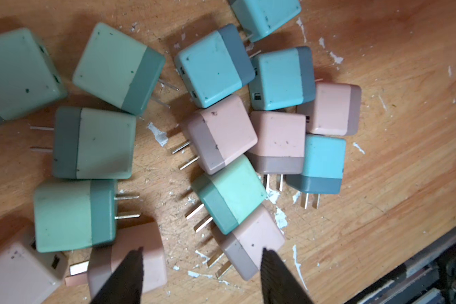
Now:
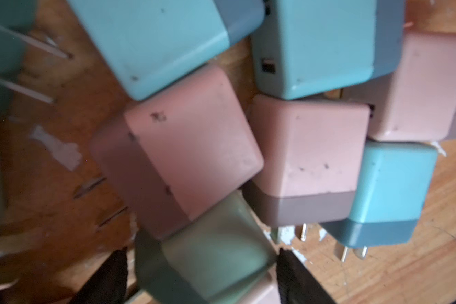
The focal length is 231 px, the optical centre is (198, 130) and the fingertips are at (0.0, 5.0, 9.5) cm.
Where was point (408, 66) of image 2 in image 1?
[320, 97]
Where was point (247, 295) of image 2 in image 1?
[252, 214]
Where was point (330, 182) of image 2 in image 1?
[289, 151]
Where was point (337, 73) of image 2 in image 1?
[287, 99]
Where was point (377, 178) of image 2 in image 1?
[314, 152]
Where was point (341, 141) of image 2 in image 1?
[293, 130]
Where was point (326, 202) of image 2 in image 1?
[289, 162]
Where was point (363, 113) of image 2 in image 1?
[302, 118]
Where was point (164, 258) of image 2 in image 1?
[212, 183]
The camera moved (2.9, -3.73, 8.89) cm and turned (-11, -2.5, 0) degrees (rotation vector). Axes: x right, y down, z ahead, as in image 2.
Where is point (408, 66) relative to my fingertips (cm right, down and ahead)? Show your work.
Same point in image 1: (320, 97)
Lens distortion: small
Corrected for the turn = (320, 97) rotated by (11, 2.5, 0) degrees = (340, 48)
Shift in x = 340 − 408 = -68 px
Pixels from centre = 340 − 198 = 142 px
Depth = (focal length × move right − pixels from centre × move ahead) ÷ shift = (231 × 2.9 − 142 × 8.89) ÷ (-68) = (669.9 − 1262.38) ÷ (-68) = -592.48 ÷ (-68) = 8.7 cm
Right of the camera ≈ 7.9 cm
Down from the camera ≈ -2.2 cm
From the fingertips = (right, down, depth) − fingertips = (7.9, -2.2, 8.7) − (0.0, 5.0, 9.5) = (7.9, -7.2, -0.8) cm
Between the fingers? no
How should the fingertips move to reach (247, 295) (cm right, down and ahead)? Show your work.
Same point in image 1: (252, 214)
Lens distortion: small
Corrected for the turn = (252, 214) rotated by (11, 2.5, 0) degrees = (260, 167)
Shift in y = 167 − 295 = -128 px
Pixels from centre = 167 − 130 = 37 px
Depth = (focal length × move down − pixels from centre × move ahead) ÷ shift = (231 × (-3.73) − 37 × 8.89) ÷ (-128) = (-861.63 − 328.93) ÷ (-128) = -1190.56 ÷ (-128) = 9.3 cm
Right of the camera ≈ 1.9 cm
Down from the camera ≈ 6.2 cm
From the fingertips = (right, down, depth) − fingertips = (1.9, 6.2, 9.3) − (0.0, 5.0, 9.5) = (1.9, 1.2, -0.2) cm
Between the fingers? yes
